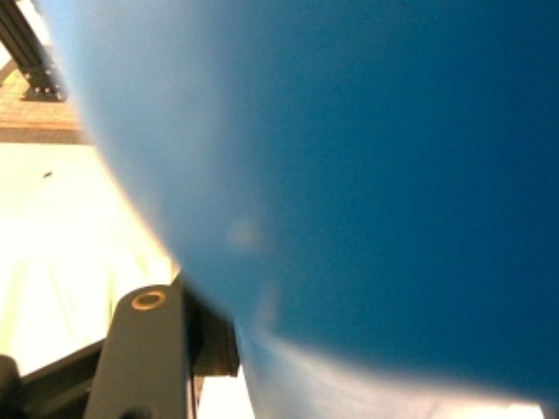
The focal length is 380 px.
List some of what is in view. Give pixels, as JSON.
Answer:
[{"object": "bottle", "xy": [432, 175]}]

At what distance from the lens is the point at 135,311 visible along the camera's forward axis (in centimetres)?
7.6

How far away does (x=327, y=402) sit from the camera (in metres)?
0.075

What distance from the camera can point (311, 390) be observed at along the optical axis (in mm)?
76

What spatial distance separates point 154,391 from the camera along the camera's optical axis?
0.057m

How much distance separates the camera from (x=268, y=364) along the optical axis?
7.9 cm

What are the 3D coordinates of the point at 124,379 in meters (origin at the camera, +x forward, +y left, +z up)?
(0.059, 0.023, -0.026)

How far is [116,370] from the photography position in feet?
0.201

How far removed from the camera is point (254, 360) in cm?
8.2

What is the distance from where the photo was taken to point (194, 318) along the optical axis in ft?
0.272
